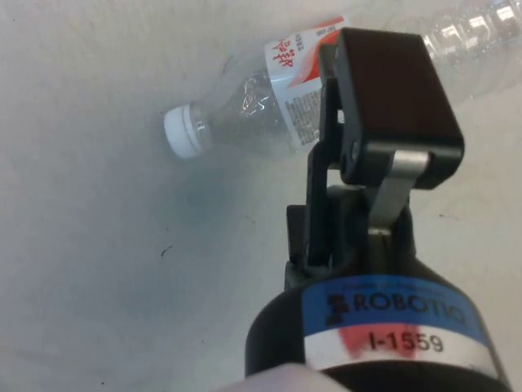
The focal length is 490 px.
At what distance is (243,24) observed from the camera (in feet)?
0.97

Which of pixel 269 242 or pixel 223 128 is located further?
pixel 269 242

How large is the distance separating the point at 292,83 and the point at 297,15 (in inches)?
2.32

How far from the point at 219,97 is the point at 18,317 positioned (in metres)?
0.29

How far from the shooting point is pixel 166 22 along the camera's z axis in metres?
0.29

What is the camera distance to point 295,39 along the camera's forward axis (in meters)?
0.27

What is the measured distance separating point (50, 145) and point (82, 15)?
0.319 feet

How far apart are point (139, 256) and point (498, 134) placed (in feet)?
0.95

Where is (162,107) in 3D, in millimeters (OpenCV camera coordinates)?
(-66, -65, 329)

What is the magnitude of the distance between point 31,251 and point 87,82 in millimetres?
165

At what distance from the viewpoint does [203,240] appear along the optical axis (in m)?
0.41

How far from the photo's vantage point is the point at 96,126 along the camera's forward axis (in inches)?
13.31

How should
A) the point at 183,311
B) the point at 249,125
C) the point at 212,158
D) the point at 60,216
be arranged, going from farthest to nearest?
the point at 183,311, the point at 60,216, the point at 212,158, the point at 249,125

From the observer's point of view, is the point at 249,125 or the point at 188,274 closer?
the point at 249,125

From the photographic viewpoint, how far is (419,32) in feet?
0.83

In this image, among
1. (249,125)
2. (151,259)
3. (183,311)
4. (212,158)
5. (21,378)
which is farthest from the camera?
(21,378)

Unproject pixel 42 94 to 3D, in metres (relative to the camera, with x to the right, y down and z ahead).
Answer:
(-0.142, -0.071, 0.323)

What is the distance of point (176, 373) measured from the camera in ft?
1.71

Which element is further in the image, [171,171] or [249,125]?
[171,171]

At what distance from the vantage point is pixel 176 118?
0.971 ft

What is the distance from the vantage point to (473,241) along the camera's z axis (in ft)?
1.35

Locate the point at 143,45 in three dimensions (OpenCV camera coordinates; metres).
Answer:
(-0.073, -0.097, 0.304)

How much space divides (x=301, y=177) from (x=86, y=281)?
211 millimetres
